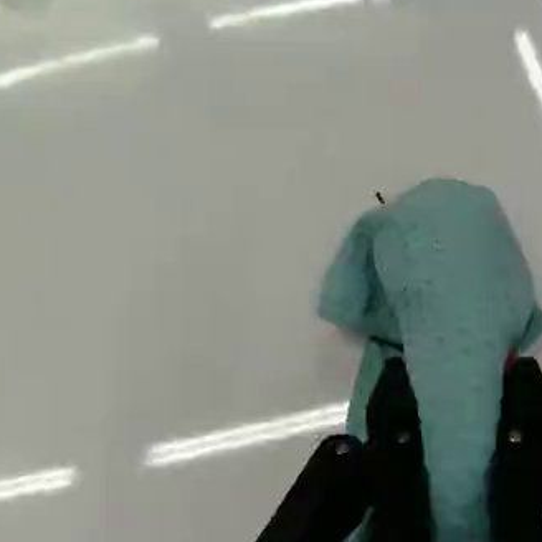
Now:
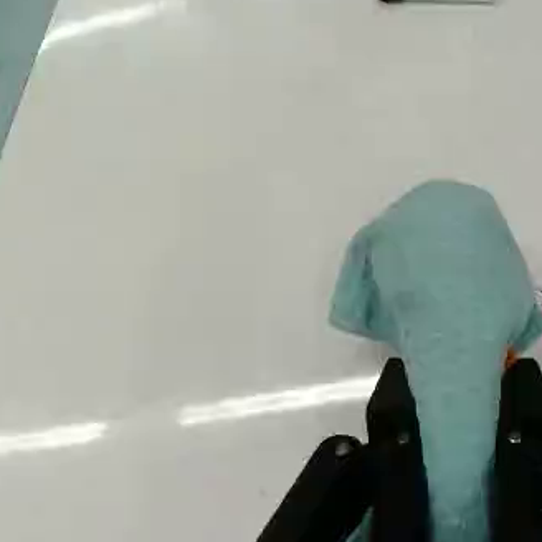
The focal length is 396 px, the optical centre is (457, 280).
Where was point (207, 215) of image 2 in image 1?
[103, 176]
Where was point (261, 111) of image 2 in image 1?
[172, 76]
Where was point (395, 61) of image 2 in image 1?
[314, 24]
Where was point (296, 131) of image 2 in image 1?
[206, 92]
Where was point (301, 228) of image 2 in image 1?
[203, 182]
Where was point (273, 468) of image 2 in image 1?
[149, 430]
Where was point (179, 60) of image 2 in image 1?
[93, 36]
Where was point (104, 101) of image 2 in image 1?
[13, 79]
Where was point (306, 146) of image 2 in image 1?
[215, 105]
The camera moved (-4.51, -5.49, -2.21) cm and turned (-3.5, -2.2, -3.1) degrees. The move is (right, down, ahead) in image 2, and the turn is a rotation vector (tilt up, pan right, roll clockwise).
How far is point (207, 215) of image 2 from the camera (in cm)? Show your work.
Same point in image 1: (103, 176)
Lens distortion: too large to triangulate
Depth by eye ≈ 30.8 cm
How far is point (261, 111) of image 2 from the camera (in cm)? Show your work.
Same point in image 1: (172, 76)
Lens distortion: small
Without the rotation = (172, 76) rotated by (3.5, 2.2, 3.1) degrees = (197, 35)
Parallax in y = 35 − 111 = -76 px
Pixels from centre = 35 − 280 = -245 px
Depth = (focal length × move down − pixels from centre × move ahead) ÷ parallax = (396 × (-5.49) − (-245) × (-2.21)) ÷ (-76) = (-2174.04 − 541.45) ÷ (-76) = -2715.49 ÷ (-76) = 35.7 cm
